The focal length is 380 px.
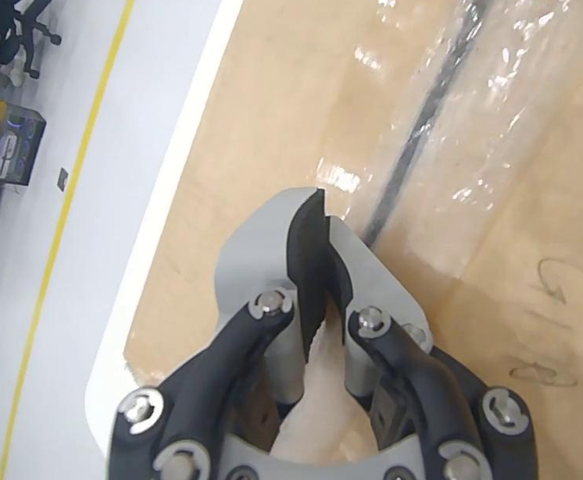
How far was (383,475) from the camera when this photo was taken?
62mm

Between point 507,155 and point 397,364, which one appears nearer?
point 397,364

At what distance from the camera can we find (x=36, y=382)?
2.305 m

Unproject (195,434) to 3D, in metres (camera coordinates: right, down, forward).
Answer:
(-0.017, 0.034, 0.067)

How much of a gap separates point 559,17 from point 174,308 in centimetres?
20.4

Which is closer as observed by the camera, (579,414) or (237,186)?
(579,414)

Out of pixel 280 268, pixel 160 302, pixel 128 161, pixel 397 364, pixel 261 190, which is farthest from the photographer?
pixel 128 161

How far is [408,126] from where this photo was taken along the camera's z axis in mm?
123

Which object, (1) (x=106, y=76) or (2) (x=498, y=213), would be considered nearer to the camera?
(2) (x=498, y=213)

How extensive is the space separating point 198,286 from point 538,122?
0.534ft

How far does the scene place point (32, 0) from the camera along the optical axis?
266.4 cm

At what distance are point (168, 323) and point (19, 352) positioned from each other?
114.83 inches

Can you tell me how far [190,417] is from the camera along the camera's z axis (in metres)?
0.070

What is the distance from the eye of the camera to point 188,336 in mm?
198

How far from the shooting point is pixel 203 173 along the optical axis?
19.7 cm

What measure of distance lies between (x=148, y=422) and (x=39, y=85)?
3314 millimetres

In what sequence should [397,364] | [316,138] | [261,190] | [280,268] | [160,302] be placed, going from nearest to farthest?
[397,364]
[280,268]
[316,138]
[261,190]
[160,302]

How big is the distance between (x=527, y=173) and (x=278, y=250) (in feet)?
0.242

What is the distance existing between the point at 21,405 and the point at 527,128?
3.110m

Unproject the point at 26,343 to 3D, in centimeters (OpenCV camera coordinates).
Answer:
(-165.4, 64.2, 243.2)

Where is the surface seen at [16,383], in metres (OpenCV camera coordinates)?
(-1.767, 0.924, 2.504)

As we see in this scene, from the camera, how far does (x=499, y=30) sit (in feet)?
0.342

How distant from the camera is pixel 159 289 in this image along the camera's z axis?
215mm
